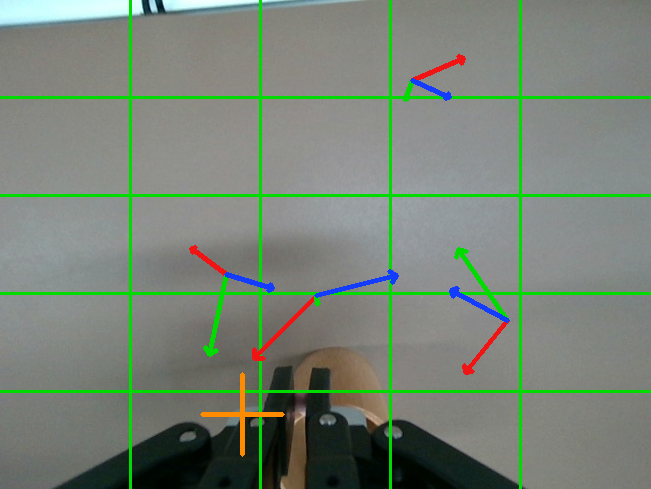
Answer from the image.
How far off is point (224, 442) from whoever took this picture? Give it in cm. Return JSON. {"value_cm": 11.5}
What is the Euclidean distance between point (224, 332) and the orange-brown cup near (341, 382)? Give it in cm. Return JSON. {"value_cm": 12.7}
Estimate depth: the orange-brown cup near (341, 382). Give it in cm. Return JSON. {"value_cm": 28.4}
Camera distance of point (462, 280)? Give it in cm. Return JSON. {"value_cm": 35.6}
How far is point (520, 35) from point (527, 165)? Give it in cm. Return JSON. {"value_cm": 11.6}
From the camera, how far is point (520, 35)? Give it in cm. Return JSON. {"value_cm": 34.9}
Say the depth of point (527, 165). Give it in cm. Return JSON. {"value_cm": 35.3}
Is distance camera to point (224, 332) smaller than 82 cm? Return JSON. {"value": true}
